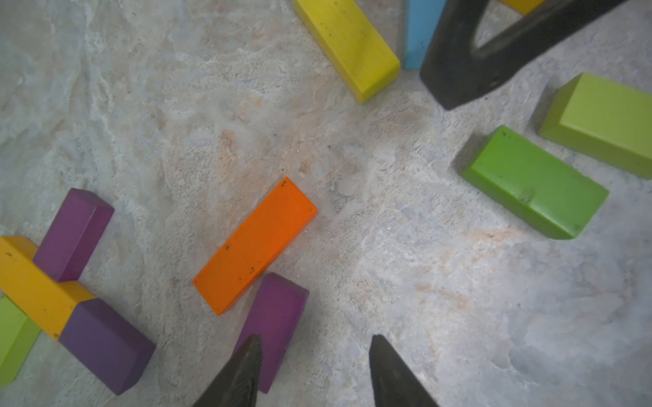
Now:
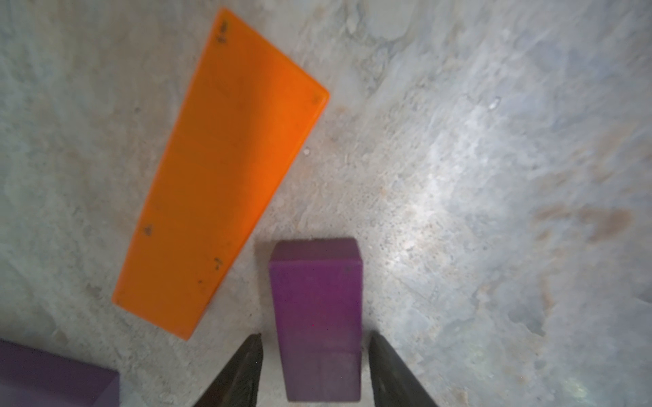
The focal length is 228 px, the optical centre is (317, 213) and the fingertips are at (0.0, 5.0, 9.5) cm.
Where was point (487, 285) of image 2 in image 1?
[395, 329]
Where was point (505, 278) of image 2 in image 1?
[405, 326]
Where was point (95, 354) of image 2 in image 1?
[150, 327]
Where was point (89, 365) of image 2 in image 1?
[141, 335]
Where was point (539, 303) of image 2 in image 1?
[428, 351]
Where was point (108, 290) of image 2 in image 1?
[183, 282]
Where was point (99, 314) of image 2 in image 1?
[169, 298]
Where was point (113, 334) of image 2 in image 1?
[169, 314]
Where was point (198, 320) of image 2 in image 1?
[230, 302]
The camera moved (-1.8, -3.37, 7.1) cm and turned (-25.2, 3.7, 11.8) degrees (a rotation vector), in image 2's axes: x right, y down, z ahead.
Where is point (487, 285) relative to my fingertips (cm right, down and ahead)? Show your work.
Match in image 1: (395, 329)
Lens distortion: small
Corrected for the turn = (395, 329) rotated by (25.2, -3.7, -11.8) degrees = (382, 205)
Shift in x = 382 - 487 = -105 px
Pixels from centre = 382 - 317 = 65 px
Depth = (focal length · move right - pixels from centre · move ahead) / shift = (228 · (-1.8) - 65 · 7.1) / (-105) = (-410.4 - 461.5) / (-105) = -871.9 / (-105) = 8.3 cm
Right of the camera ≈ 6.2 cm
Down from the camera ≈ 2.4 cm
Offset = (right, down, depth) - fingertips = (6.2, 2.4, 8.3) - (0.0, 5.0, 9.5) = (6.2, -2.6, -1.2) cm
Between the fingers? no
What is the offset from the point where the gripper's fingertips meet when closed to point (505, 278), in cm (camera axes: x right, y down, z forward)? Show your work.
Match in image 1: (405, 326)
Lens distortion: small
Corrected for the turn = (405, 326) rotated by (25.2, -3.7, -11.8) degrees = (390, 201)
Shift in x = 390 - 505 = -115 px
Pixels from centre = 390 - 317 = 73 px
Depth = (focal length · move right - pixels from centre · move ahead) / shift = (228 · (-1.8) - 73 · 7.1) / (-115) = (-410.4 - 518.3) / (-115) = -928.7 / (-115) = 8.1 cm
Right of the camera = (x - centre x) · depth / focal length = (505 - 317) · 8.1 / 228 = 6.7 cm
Down from the camera = (y - centre y) · depth / focal length = (278 - 213) · 8.1 / 228 = 2.3 cm
Offset = (right, down, depth) - fingertips = (6.7, 2.3, 8.1) - (0.0, 5.0, 9.5) = (6.7, -2.7, -1.4) cm
Between the fingers? no
